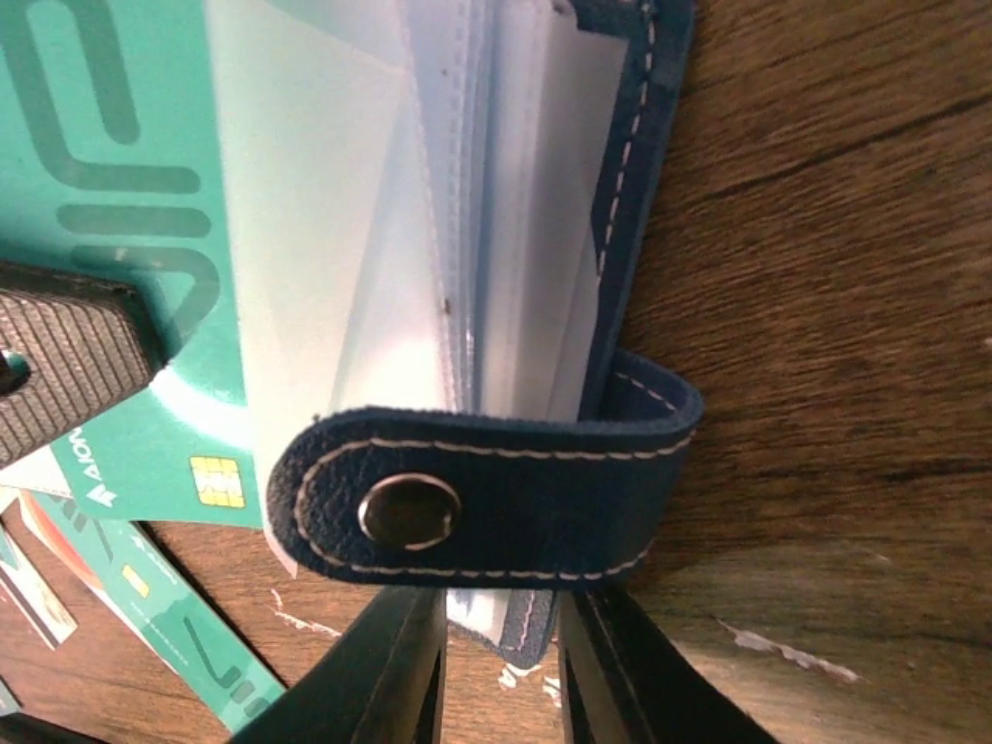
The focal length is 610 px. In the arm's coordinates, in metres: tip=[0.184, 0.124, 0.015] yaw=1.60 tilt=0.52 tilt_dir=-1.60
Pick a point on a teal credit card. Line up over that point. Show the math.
Teal credit card: pixel (112, 189)
Where the gripper would land: (502, 590)
Gap right in the image ~ -0.050 m
Gap up in the image ~ 0.059 m
Image right, in the arm's axes = (cos(yaw), sin(yaw)) = (cos(1.60), sin(1.60)) = (-0.029, 1.000)
Image up, in the arm's axes = (-sin(yaw), cos(yaw)) = (-1.000, -0.029)
Move = gap right * image right + gap up * image up = -0.050 * (-0.029, 1.000) + 0.059 * (-1.000, -0.029) = (-0.058, -0.052) m
Target = tip + move = (0.184, 0.124) + (-0.058, -0.052) = (0.126, 0.072) m
Length of the move = sqrt((-0.058)**2 + (-0.052)**2) = 0.078 m
Already lined up (within 0.02 m)? 0.078 >= 0.02, so no
